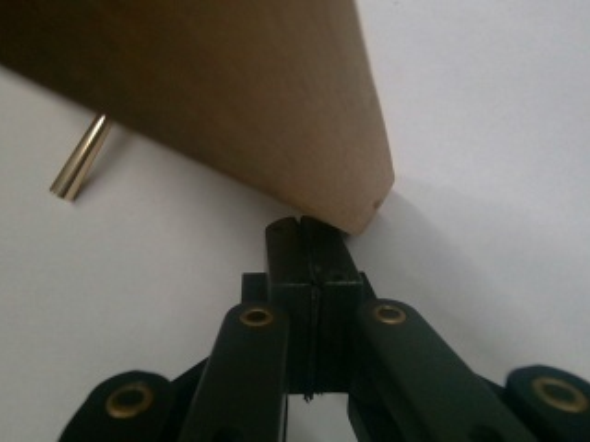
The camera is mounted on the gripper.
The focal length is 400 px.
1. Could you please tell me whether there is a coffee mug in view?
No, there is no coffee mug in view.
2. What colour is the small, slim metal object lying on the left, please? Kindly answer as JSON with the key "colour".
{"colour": "gold"}
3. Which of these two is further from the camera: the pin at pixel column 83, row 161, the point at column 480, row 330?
pin at pixel column 83, row 161
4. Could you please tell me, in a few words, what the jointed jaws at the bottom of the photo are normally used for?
Gripping and holding objects
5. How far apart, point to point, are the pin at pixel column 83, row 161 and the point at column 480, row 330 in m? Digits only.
0.137
